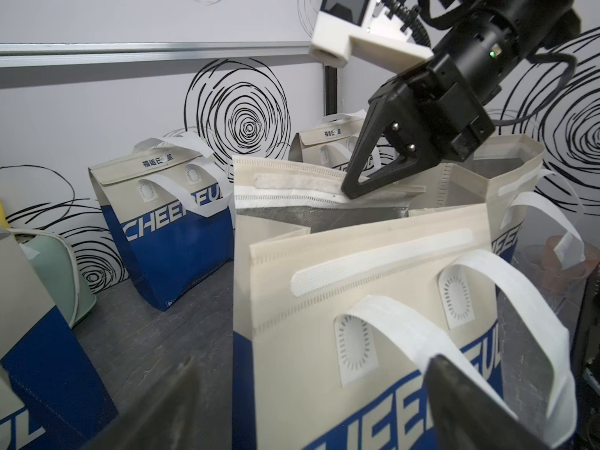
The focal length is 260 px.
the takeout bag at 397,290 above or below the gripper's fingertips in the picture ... above
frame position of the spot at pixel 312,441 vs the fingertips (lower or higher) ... lower
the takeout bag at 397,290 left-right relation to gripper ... right
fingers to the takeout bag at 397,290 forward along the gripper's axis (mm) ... 51
